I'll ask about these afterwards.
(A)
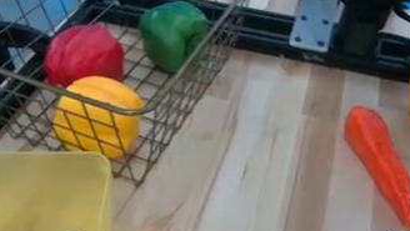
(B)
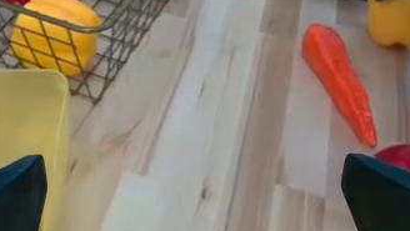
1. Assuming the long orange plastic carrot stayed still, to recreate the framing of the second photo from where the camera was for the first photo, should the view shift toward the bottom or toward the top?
toward the bottom
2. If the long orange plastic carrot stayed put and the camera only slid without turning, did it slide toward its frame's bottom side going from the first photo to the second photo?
yes
